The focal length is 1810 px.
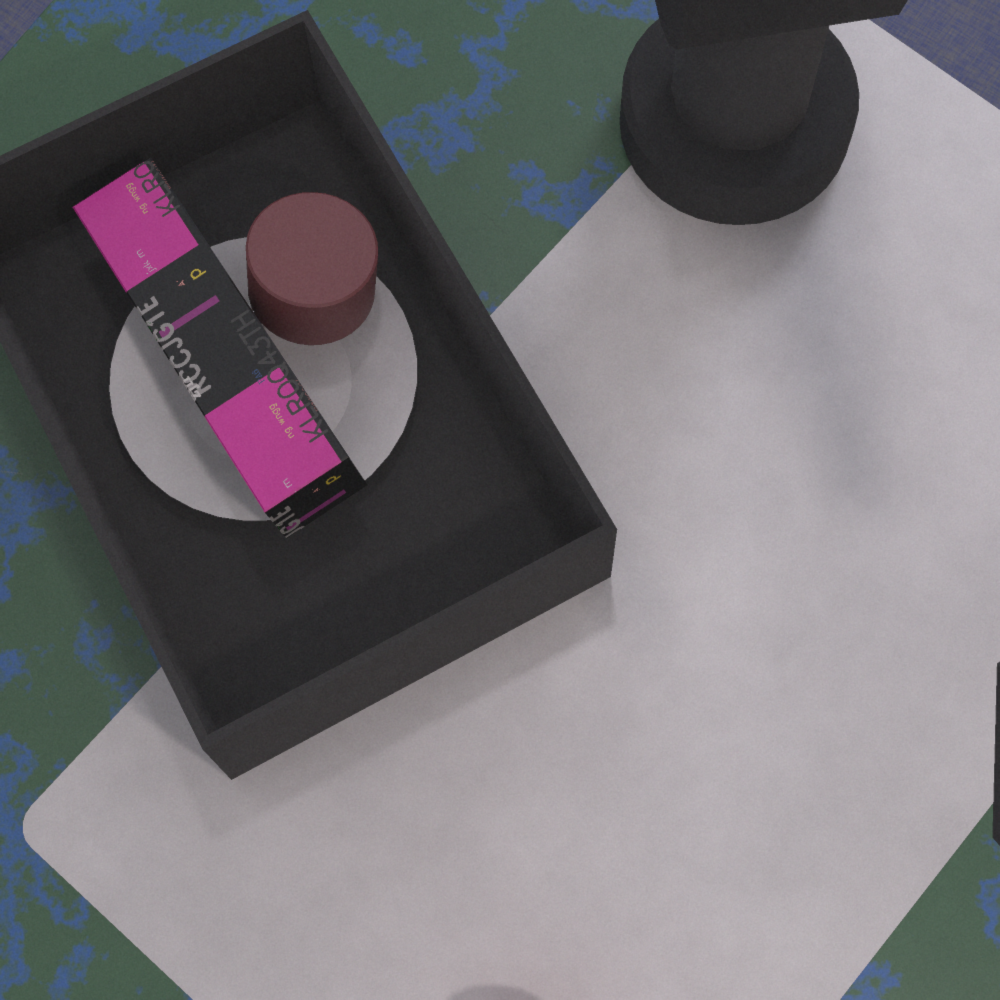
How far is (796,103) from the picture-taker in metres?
0.861

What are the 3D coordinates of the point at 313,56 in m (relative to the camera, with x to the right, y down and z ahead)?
(-0.092, -0.219, 0.893)

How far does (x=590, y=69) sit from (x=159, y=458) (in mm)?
304

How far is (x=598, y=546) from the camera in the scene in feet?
2.609

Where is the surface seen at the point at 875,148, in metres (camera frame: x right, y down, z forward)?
(0.192, -0.180, 0.926)

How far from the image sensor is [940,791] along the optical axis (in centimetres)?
82.1

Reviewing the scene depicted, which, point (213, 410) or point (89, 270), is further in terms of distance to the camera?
point (89, 270)

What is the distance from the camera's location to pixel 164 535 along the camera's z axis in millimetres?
865

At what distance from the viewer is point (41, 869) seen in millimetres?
819

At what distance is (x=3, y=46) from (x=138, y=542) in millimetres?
1171

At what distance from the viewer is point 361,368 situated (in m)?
0.882

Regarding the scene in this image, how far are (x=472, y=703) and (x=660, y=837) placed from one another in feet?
0.345

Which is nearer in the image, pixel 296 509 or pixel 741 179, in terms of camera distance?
pixel 296 509

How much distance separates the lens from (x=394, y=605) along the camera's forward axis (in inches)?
33.51

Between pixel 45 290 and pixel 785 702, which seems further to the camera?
pixel 45 290

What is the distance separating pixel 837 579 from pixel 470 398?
0.196 metres

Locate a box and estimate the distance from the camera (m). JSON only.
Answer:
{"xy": [219, 349], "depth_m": 0.828}

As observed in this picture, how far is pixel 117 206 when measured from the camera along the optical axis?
34.02 inches
